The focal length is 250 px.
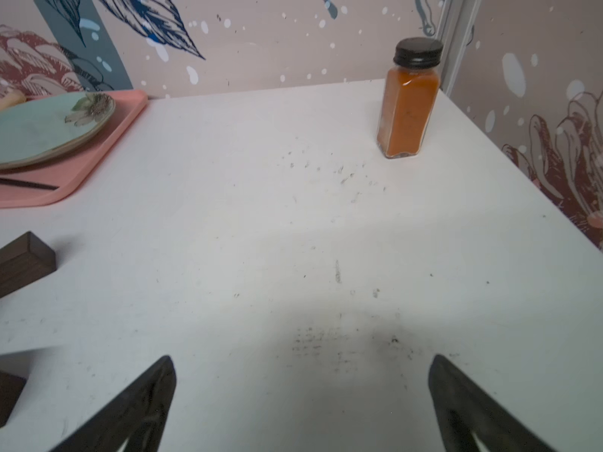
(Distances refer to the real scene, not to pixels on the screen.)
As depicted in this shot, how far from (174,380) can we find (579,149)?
0.415 meters

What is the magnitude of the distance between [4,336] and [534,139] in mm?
567

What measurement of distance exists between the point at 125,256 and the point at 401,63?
30.9cm

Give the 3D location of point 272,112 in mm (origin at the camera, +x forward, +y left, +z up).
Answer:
(398, 46, 167)

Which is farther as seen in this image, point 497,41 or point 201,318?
point 497,41

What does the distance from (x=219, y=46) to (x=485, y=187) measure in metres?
0.456

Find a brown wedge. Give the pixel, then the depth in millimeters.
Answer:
(1, 270), 203 millimeters

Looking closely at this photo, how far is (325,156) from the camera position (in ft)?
1.037

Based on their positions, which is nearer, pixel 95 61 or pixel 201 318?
pixel 201 318

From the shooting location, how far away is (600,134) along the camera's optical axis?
25.4 centimetres

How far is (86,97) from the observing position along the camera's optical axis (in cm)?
42.1

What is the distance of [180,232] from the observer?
24.9 cm

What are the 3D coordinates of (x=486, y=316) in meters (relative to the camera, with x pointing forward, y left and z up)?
(0.182, -0.132, -0.060)

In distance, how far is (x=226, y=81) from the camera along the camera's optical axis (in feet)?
1.549

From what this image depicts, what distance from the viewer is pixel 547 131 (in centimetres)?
30.6

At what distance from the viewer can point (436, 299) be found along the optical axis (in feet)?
0.629

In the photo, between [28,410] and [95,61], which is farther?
[95,61]

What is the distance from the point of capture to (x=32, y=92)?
0.458 metres
